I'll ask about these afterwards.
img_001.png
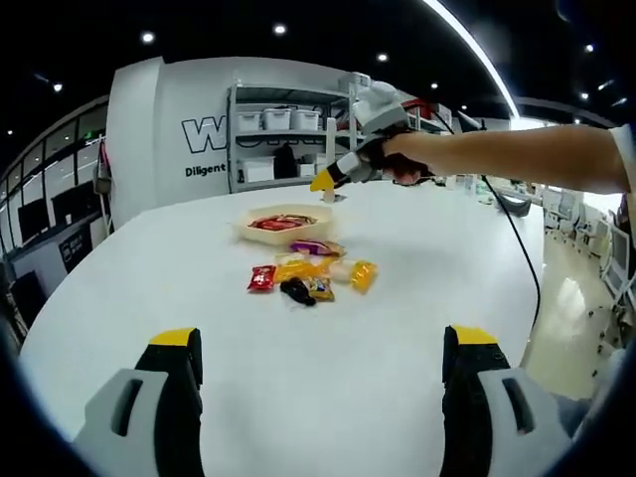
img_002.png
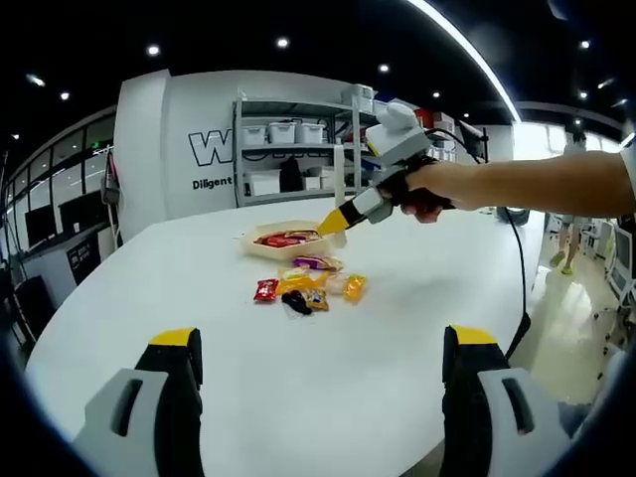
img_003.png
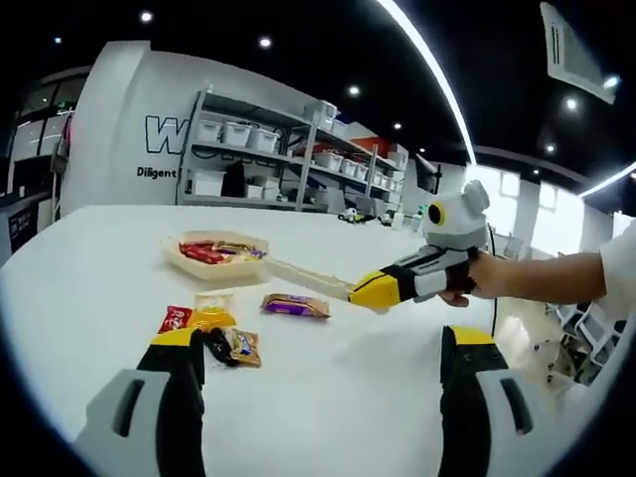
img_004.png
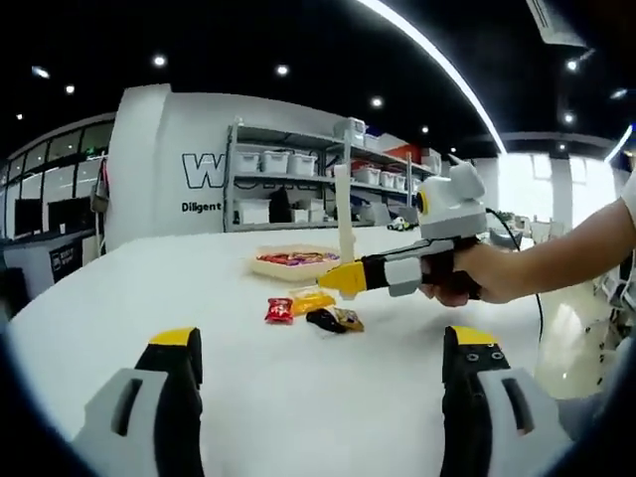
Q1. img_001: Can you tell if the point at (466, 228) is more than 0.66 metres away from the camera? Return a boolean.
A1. False

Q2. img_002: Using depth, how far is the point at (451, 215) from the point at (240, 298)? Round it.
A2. About 0.83 metres

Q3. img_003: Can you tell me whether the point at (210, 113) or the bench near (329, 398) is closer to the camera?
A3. The bench near (329, 398)

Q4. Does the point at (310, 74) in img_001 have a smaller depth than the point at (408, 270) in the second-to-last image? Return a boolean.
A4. False

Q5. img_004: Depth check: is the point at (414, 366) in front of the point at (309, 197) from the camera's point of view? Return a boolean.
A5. True

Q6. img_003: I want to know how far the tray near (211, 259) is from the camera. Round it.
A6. About 0.32 metres

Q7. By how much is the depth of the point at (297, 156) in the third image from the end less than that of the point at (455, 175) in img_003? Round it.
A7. 1.75 metres

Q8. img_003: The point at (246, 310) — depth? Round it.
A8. About 0.23 metres

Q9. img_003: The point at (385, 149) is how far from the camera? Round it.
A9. About 4.58 metres

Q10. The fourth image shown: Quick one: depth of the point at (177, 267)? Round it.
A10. About 0.38 metres

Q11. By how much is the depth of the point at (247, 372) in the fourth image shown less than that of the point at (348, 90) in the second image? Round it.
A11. 2.45 metres

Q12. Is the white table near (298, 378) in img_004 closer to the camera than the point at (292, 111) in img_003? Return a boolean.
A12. True

